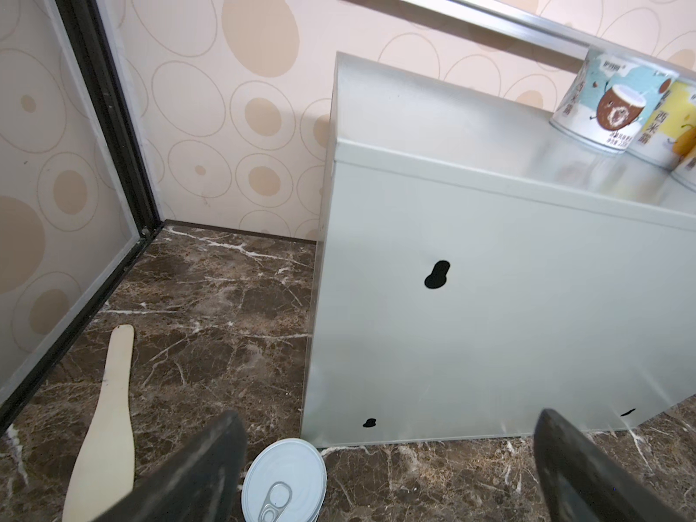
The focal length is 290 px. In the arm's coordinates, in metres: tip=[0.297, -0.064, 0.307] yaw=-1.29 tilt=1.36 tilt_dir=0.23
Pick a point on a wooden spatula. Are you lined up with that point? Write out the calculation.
Wooden spatula: at (105, 428)
Spot straight below the gripper: below the image
Error right in the image ≈ -0.234 m
Error up in the image ≈ 0.099 m
Image right, in the arm's axes = (cos(yaw), sin(yaw)) = (cos(-1.29), sin(-1.29)) = (0.277, -0.961)
Image up, in the arm's axes = (-sin(yaw), cos(yaw)) = (0.961, 0.277)
Move = error right · image right + error up · image up = -0.234 · (0.277, -0.961) + 0.099 · (0.961, 0.277) = (0.030, 0.252) m
New position = tip + move = (0.297, -0.064) + (0.030, 0.252) = (0.327, 0.188) m
Length of the move = √(0.030² + 0.252²) = 0.254 m
Lined up (within 0.02 m)? 0.254 ≥ 0.02, so no
